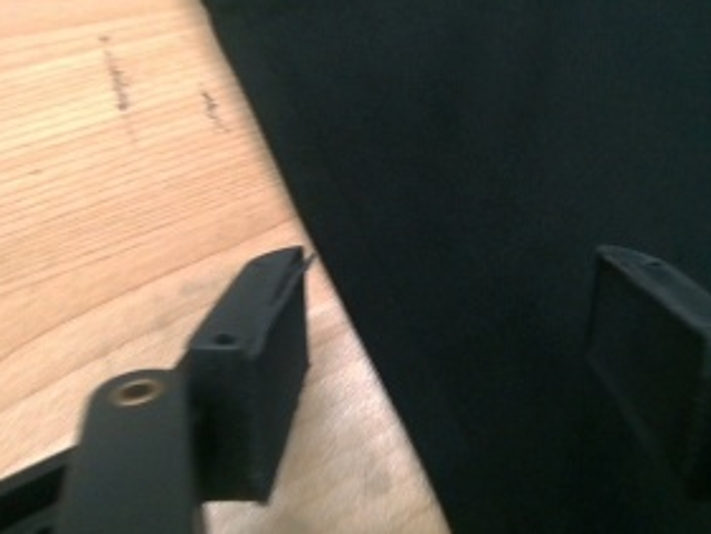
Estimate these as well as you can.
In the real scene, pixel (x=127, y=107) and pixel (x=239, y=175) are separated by 1.5 inches, point to point.
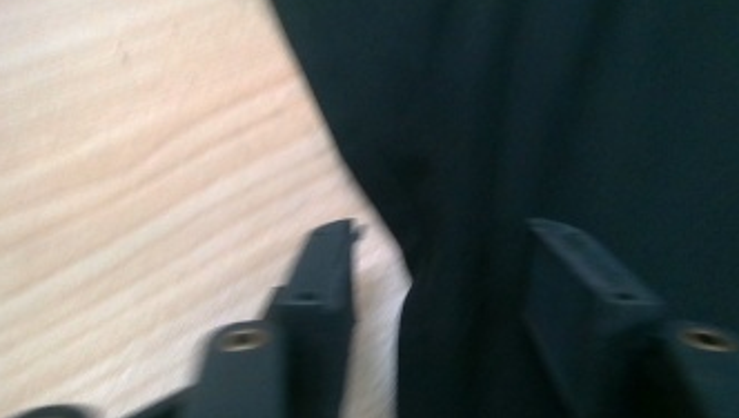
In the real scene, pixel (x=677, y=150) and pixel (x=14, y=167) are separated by 7.5 inches, point to point.
